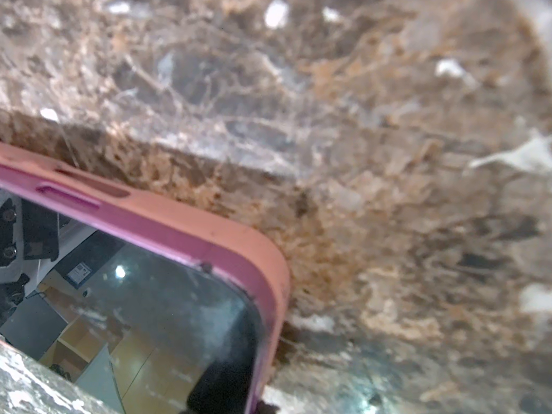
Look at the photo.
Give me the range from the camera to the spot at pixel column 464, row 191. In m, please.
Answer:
0.067m
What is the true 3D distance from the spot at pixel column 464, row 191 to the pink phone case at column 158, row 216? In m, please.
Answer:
0.060m
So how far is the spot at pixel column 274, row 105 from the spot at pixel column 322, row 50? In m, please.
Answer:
0.012m
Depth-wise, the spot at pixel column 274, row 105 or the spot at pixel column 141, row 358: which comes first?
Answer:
the spot at pixel column 274, row 105
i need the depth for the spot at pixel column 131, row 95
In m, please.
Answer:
0.075m
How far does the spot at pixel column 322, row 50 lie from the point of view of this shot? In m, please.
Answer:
0.063m
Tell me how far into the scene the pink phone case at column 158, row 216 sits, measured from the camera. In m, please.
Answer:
0.077m
